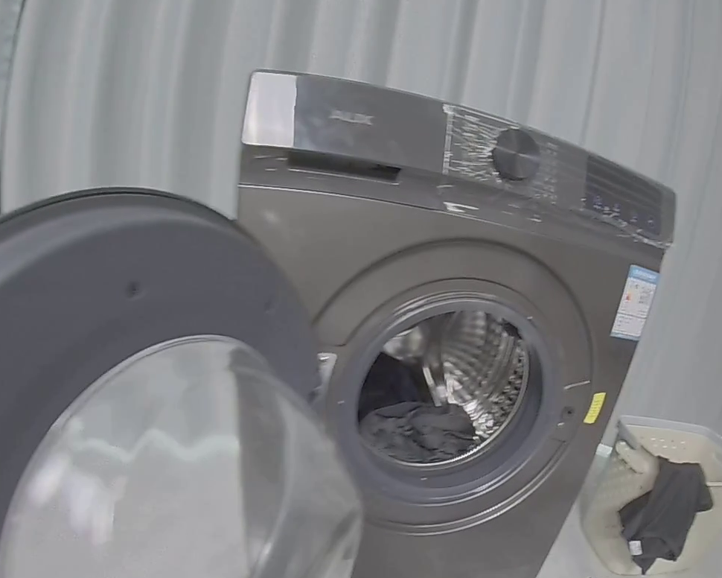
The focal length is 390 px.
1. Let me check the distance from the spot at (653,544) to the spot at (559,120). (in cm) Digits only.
109.9
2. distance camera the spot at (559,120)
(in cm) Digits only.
100.4
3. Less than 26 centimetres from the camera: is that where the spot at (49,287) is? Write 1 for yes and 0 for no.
1
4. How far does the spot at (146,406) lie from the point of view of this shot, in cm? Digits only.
19.5
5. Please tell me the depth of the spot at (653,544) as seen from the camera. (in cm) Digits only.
55.5
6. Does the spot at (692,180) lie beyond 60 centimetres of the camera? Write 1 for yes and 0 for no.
1
